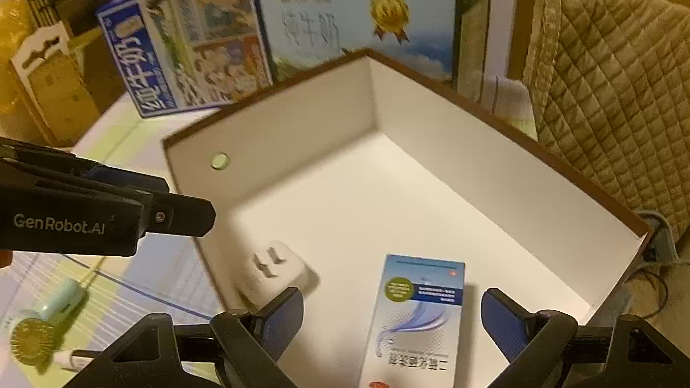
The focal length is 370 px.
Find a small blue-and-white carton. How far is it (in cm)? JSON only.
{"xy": [418, 319], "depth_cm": 25.6}
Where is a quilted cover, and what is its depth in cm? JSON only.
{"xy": [635, 98], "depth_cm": 44.8}
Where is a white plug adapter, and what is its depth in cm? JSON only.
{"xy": [276, 267], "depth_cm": 30.4}
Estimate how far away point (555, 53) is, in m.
0.436
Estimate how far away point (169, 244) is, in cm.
36.1
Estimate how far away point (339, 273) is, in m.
0.333
